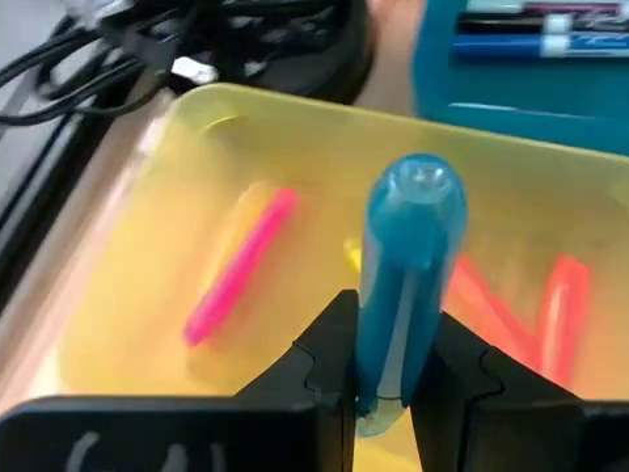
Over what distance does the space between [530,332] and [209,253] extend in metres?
0.158

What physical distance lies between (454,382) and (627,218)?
12.0 cm

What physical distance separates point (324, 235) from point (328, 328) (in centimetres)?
13.5

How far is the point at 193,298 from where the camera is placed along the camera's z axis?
218 millimetres

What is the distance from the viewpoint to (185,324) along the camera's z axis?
0.701 feet

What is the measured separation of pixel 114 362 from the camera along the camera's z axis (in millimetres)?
191

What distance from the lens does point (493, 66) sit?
22.3cm

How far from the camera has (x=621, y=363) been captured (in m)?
0.164

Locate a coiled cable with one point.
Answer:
[173, 53]

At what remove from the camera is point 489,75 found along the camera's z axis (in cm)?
22.2

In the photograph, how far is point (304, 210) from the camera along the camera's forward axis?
22.1cm

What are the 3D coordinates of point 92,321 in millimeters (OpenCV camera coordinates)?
(-86, 33, 170)

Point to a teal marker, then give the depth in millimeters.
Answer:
[408,262], 55 millimeters

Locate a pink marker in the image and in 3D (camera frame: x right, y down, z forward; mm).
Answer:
(239, 283), at (-37, 24, 212)

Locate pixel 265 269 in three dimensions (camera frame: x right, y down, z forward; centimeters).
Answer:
(-2.4, 1.7, 21.6)

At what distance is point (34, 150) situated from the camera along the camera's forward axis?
0.250 metres

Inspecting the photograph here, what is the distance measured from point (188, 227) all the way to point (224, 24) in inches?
4.18

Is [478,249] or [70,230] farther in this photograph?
[70,230]

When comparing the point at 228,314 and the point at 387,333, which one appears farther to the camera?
the point at 228,314

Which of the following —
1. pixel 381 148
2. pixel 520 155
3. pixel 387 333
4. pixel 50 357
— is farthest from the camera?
pixel 50 357
